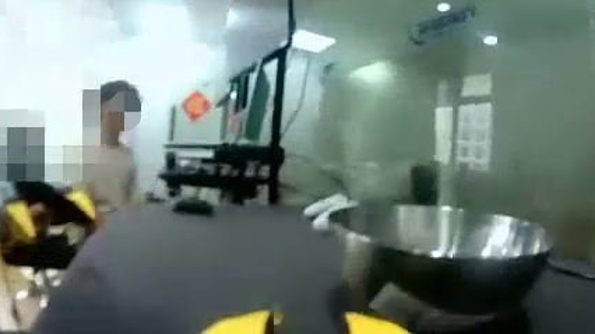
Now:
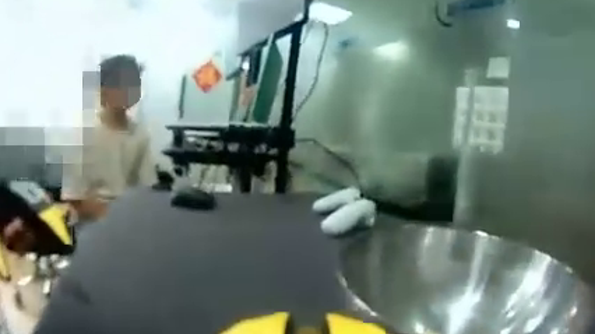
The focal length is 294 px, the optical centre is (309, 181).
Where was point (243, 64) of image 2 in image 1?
[231, 93]
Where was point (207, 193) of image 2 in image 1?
[205, 201]
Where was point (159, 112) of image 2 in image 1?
[149, 143]
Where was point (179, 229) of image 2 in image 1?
[181, 231]
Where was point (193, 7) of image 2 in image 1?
[181, 38]
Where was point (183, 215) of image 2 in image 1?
[183, 220]
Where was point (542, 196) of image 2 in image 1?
[517, 186]
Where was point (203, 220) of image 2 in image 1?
[202, 224]
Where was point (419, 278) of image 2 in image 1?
[400, 244]
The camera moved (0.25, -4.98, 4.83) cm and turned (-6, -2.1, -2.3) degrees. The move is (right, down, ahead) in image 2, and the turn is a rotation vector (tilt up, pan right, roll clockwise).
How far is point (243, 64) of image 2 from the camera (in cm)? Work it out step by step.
In image 1: (231, 93)
Lens distortion: too large to triangulate
Depth ~ 114.0 cm
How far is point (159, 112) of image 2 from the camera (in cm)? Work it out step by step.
In image 1: (149, 143)
Lens distortion: too large to triangulate
Depth ~ 328.9 cm
